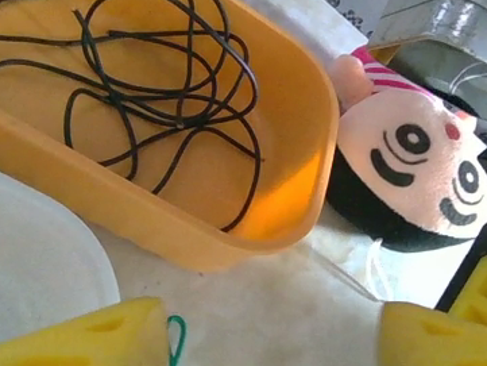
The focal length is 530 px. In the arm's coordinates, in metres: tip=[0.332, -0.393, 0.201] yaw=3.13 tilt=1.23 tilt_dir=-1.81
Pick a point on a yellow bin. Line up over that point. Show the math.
Yellow bin: at (310, 93)
Spot straight below the gripper: below the picture
Error right in the picture ≈ 0.103 m
Error up in the picture ≈ 0.208 m
Picture right, in the arm's axes = (cos(yaw), sin(yaw)) = (cos(3.13), sin(3.13)) = (-1.000, 0.012)
Picture up, in the arm's axes = (-sin(yaw), cos(yaw)) = (-0.012, -1.000)
Move = error right · picture right + error up · picture up = 0.103 · (-1.000, 0.012) + 0.208 · (-0.012, -1.000) = (-0.105, -0.207) m
New position = tip + move = (0.332, -0.393) + (-0.105, -0.207) = (0.227, -0.600) m
Distance to move = √((-0.105)² + (-0.207)²) = 0.232 m
Lined up already (within 0.02 m)? 0.232 ≥ 0.02, so no
